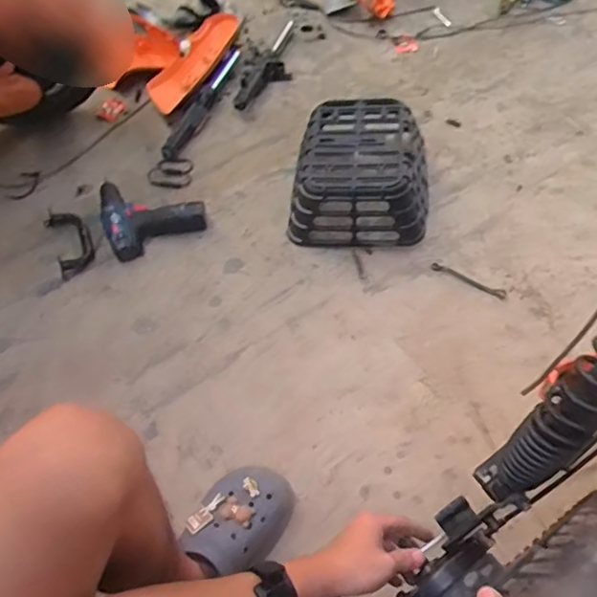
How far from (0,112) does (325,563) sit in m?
0.937

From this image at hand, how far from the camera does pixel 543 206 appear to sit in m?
1.067

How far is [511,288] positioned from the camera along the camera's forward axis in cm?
97.1

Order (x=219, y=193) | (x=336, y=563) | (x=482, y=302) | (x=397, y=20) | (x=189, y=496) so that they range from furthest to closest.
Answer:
1. (x=397, y=20)
2. (x=219, y=193)
3. (x=482, y=302)
4. (x=189, y=496)
5. (x=336, y=563)

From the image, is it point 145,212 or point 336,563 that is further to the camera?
point 145,212

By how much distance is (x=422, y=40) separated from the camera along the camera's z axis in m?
1.330

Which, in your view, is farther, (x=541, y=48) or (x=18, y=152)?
(x=541, y=48)

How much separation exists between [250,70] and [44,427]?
100.7 cm

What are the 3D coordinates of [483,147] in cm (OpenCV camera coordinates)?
(37.8, -30.8, 114.2)

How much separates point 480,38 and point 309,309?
85.2cm

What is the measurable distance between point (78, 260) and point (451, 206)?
0.691 meters

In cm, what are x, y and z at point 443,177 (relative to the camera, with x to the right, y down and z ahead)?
(28.9, -24.2, 111.6)

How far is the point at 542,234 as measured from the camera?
1029 mm

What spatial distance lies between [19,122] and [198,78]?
1.205 ft

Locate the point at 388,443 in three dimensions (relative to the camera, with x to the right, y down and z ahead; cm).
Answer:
(13.4, 21.5, 83.1)

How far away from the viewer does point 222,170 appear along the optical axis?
1112 mm

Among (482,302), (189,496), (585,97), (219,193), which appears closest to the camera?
(189,496)

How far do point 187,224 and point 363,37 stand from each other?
0.673 m

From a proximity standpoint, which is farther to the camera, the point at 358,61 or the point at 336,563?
the point at 358,61

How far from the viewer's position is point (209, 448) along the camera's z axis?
82.9cm

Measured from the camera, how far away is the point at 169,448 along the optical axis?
0.828m

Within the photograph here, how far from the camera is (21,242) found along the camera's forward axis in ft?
3.314

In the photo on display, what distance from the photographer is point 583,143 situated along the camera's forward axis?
1145 mm
